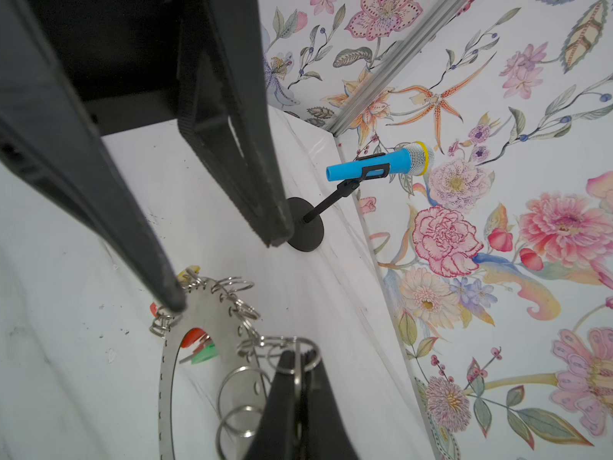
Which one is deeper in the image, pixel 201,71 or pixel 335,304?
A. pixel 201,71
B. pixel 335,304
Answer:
B.
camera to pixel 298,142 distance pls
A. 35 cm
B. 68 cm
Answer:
B.
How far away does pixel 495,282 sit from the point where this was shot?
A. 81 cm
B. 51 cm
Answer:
B.
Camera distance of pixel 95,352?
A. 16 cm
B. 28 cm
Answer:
B.
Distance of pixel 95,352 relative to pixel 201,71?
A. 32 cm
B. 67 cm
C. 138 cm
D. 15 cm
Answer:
A.
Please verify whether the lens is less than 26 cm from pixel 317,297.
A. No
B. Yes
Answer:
A.
